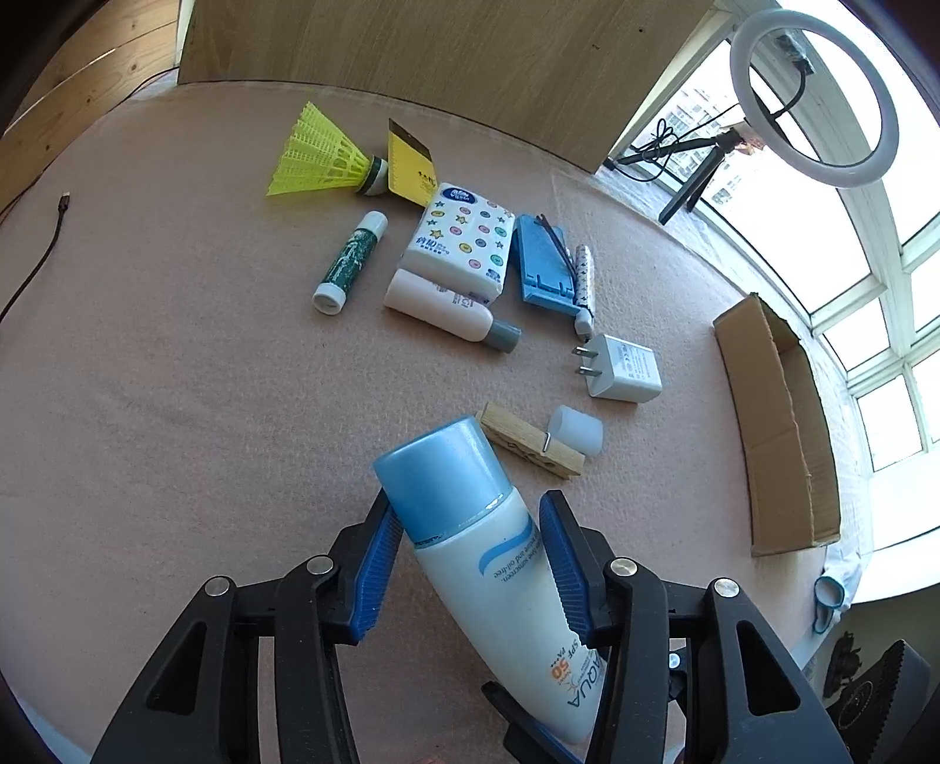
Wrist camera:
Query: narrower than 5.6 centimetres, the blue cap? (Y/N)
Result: Y
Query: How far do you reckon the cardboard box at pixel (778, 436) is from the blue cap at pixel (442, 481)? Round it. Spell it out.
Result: Thirty centimetres
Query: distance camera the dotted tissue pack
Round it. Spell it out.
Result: Seventeen centimetres
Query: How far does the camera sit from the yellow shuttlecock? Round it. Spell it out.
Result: Sixteen centimetres
